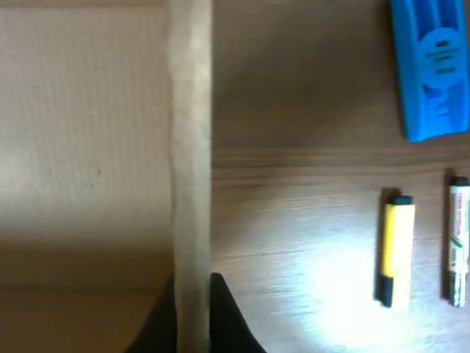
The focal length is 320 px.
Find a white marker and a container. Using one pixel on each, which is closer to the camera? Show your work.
White marker: pixel (458, 240), depth ≈ 32.6 cm
Container: pixel (31, 147), depth ≈ 16.9 cm
Compare the depths: 16.9 < 32.6
Closer: container
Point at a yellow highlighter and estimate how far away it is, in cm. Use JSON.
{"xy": [395, 249], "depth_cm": 31.7}
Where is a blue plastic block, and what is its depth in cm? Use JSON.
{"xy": [434, 63], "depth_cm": 28.7}
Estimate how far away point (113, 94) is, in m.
0.167
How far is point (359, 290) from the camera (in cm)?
33.1
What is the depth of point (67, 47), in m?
0.163
